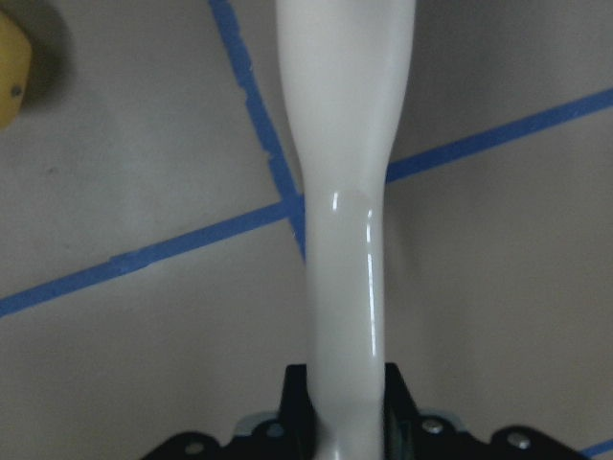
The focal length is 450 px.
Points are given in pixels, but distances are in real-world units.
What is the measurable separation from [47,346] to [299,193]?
0.167 meters

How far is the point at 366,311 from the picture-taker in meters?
0.135

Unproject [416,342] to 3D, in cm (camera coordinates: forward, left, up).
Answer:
(27.6, -6.7, -6.9)

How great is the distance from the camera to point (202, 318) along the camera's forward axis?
0.256 meters

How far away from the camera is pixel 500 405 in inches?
11.80

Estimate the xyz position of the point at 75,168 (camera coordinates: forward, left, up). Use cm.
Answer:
(22.1, 11.6, 3.2)

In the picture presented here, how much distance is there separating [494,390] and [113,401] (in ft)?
0.794

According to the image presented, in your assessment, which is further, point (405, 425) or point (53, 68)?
point (53, 68)

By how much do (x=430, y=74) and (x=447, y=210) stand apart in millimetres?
74

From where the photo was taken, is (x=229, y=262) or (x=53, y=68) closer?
(x=53, y=68)

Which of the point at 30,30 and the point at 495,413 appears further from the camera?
the point at 495,413

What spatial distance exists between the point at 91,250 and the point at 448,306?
206mm

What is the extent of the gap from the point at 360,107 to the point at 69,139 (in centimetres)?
15.7

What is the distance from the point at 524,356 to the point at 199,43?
26.7 centimetres

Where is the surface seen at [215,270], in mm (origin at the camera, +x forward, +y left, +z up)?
(247, 51, -22)

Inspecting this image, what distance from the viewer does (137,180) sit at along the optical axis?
0.226 metres

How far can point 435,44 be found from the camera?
0.220 m

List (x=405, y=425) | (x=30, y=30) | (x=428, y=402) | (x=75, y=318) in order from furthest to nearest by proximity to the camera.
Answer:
(x=428, y=402)
(x=75, y=318)
(x=30, y=30)
(x=405, y=425)

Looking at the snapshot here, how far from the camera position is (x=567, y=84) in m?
0.233

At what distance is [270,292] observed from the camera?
10.04 inches

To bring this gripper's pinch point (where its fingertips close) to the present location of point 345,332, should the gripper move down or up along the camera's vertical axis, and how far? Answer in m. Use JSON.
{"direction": "up", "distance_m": 0.028}

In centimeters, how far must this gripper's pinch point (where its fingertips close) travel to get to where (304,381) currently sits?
2.2

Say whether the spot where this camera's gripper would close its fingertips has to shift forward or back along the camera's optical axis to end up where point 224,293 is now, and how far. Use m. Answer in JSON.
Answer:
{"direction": "forward", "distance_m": 0.092}

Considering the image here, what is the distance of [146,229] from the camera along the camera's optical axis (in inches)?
9.26

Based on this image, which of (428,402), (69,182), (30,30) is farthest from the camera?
(428,402)

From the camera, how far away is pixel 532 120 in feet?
0.780

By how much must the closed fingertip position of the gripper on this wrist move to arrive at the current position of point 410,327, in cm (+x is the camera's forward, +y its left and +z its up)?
(11.1, -5.0, -0.1)
